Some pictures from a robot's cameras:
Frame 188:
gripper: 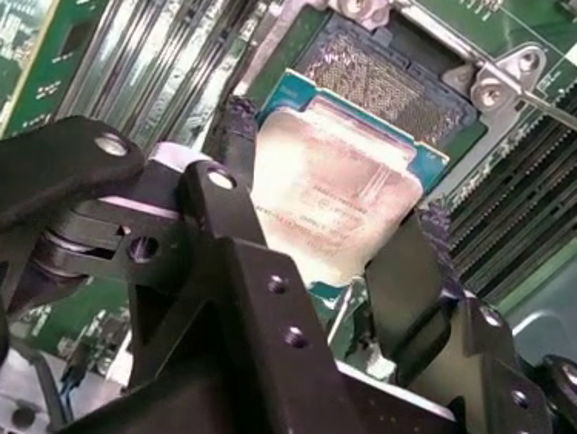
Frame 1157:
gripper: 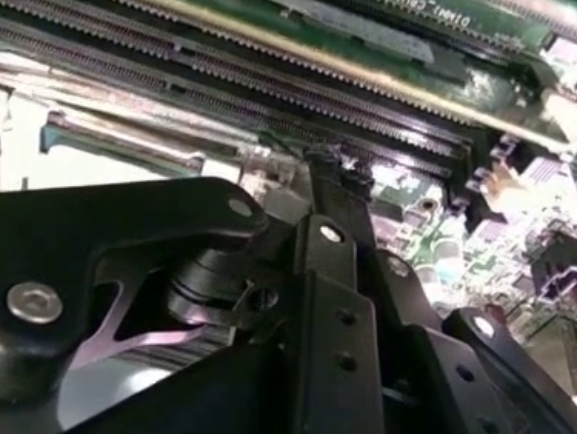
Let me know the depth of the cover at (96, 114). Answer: That's 14.9 cm.
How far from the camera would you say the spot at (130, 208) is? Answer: Close to 9.8 cm.
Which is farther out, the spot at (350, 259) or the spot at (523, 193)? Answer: The spot at (523, 193) is the more distant one.
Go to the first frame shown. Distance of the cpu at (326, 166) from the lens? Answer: Around 14.2 cm.
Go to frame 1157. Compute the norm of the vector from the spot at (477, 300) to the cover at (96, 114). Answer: My estimate is 12.4 cm.
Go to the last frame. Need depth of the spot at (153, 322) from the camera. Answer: It's roughly 10.5 cm from the lens.
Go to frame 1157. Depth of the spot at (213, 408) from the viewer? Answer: Roughly 7.3 cm.
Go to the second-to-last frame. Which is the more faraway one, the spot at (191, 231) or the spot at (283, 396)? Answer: The spot at (191, 231), I'd say.
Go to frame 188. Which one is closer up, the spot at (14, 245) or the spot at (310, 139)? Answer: The spot at (14, 245) is closer to the camera.
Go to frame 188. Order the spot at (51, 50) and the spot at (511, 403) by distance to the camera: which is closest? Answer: The spot at (511, 403) sits closer.
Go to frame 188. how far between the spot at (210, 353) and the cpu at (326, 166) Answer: Around 7.1 cm.
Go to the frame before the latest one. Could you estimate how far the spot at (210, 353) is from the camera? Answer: Looks like 8.0 cm.
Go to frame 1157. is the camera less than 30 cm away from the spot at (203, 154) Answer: yes
